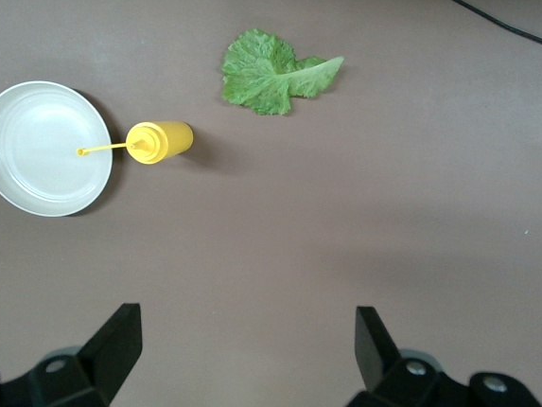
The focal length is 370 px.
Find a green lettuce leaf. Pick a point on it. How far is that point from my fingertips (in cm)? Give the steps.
Where the fingertips would meet: pixel (251, 314), depth: about 16.4 cm
Green lettuce leaf: pixel (273, 73), depth: about 51.3 cm
Forward = object depth - fingertip depth = 51.3 - 16.4 = 34.9 cm
Right of the fingertips: about 0.8 cm
Down from the fingertips: about -21.1 cm
Distance = sqrt(forward^2 + right^2 + down^2) = sqrt(34.9^2 + 0.8^2 + (-21.1)^2) = 40.8 cm
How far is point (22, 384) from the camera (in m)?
0.102
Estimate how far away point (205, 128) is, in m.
0.550
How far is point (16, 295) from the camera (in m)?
0.600
